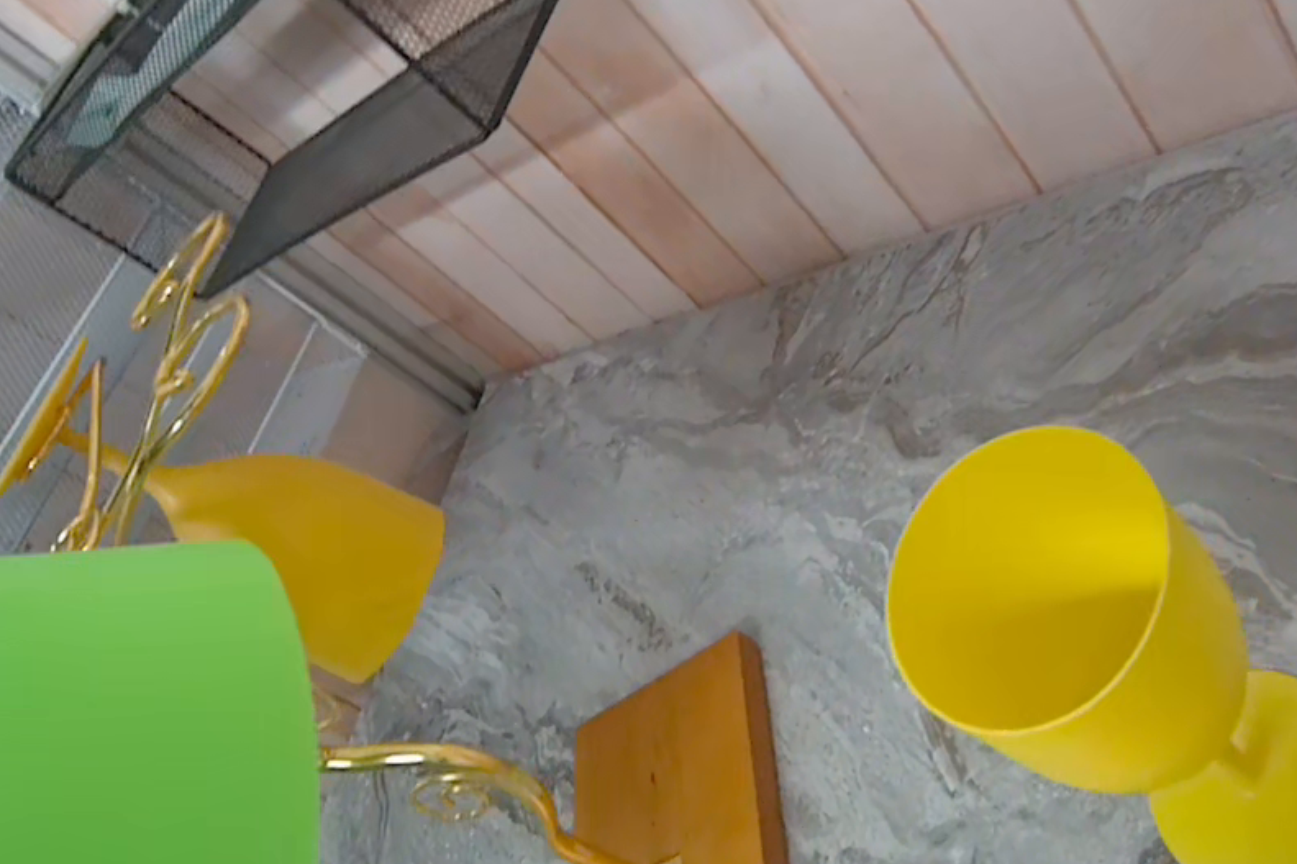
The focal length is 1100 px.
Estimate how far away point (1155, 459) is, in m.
0.484
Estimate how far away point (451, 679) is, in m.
0.781
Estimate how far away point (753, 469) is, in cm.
67.3
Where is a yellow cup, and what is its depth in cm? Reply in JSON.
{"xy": [1063, 615], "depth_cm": 34.9}
